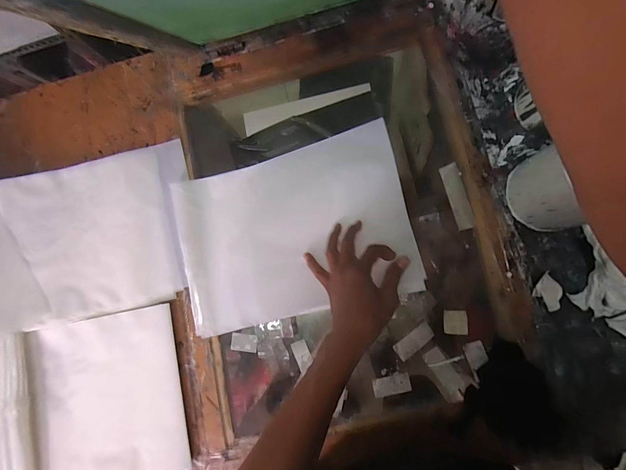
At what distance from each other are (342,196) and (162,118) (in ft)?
1.146

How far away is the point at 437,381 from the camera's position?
0.473 m

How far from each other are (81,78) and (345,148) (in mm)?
518

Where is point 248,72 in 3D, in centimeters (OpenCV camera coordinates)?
(-10.9, -27.7, 55.8)

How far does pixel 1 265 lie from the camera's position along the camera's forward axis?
51.3 cm

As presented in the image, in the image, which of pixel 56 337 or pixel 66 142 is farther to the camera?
pixel 66 142

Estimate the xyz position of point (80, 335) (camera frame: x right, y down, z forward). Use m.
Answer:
(-0.365, 0.159, 0.515)

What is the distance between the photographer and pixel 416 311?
0.488 m

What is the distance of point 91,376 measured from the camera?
513 millimetres

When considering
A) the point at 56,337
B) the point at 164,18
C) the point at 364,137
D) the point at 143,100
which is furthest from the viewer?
the point at 143,100

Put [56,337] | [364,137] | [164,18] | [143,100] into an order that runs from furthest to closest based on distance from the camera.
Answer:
[143,100] > [56,337] > [364,137] > [164,18]

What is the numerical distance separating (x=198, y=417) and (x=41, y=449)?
0.242 meters

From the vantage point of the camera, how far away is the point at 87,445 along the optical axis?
0.501 metres

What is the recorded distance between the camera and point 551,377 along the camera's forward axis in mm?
452

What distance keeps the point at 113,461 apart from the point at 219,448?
0.525 feet

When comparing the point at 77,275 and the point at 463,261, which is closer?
the point at 463,261

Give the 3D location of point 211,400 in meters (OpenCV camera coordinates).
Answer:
(-0.160, 0.259, 0.515)

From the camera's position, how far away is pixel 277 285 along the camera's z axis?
491mm

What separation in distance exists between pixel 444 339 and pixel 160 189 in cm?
51.0

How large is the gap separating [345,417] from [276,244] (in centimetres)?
27.7

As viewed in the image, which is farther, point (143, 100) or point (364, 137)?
point (143, 100)

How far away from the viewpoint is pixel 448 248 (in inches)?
19.37

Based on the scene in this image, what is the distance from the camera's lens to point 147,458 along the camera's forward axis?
498 mm
